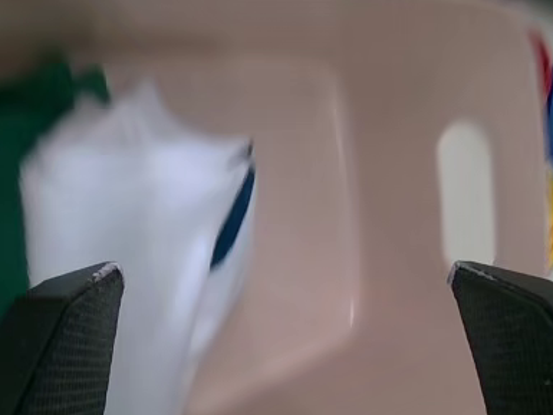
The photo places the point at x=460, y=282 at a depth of 10.1 cm.
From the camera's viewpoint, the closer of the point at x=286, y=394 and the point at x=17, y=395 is the point at x=17, y=395.
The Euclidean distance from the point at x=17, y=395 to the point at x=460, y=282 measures 7.4 cm.
